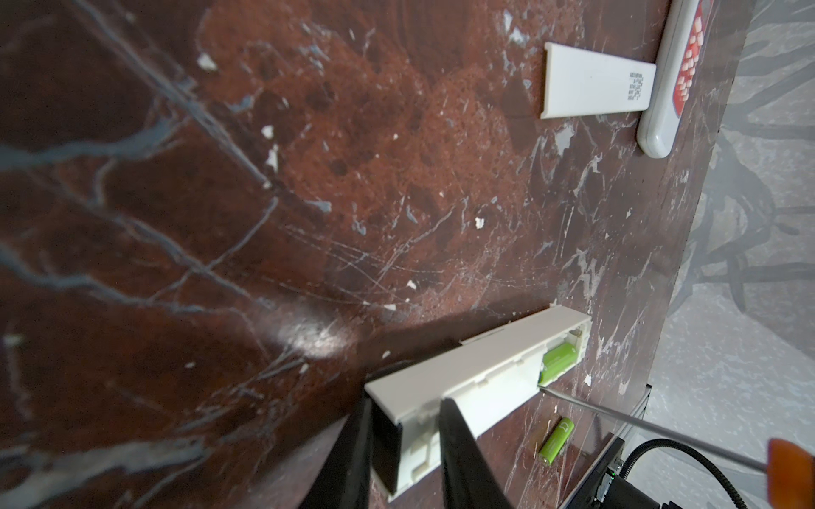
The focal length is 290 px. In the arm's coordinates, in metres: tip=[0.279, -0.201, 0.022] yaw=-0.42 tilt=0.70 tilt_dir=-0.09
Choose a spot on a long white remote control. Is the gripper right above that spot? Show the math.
Long white remote control: at (484, 365)
Spot straight below the gripper: (403, 418)
Error right in the image ≈ 0.037 m
Error up in the image ≈ 0.005 m
Image right, in the arm's axes = (cos(yaw), sin(yaw)) = (cos(-0.42), sin(-0.42)) = (0.913, -0.408)
Image up, in the arm's axes = (-sin(yaw), cos(yaw)) = (0.408, 0.913)
Move = error right × image right + error up × image up = 0.037 × (0.913, -0.408) + 0.005 × (0.408, 0.913) = (0.036, -0.011) m
Goal = tip + move = (0.279, -0.201) + (0.036, -0.011) = (0.315, -0.212) m
Length of the move = √(0.036² + (-0.011)²) = 0.038 m
Lined up (within 0.02 m)? 0.038 ≥ 0.02, so no
